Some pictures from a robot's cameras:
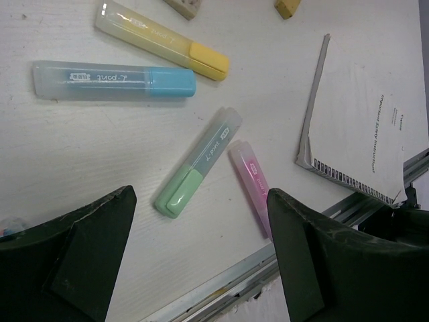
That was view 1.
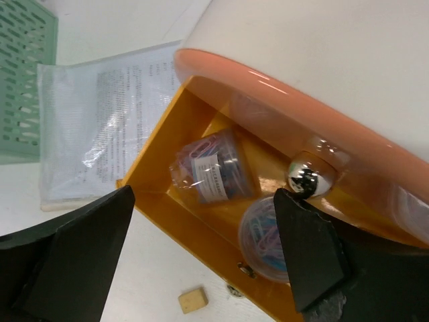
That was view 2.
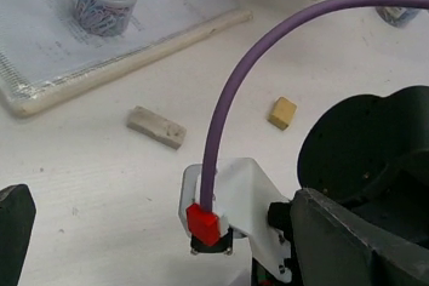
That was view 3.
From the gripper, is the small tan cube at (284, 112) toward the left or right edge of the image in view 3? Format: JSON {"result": "right"}
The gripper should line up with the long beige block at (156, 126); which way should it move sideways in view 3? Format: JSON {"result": "left"}
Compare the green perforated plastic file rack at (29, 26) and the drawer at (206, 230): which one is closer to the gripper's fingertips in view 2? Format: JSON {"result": "drawer"}
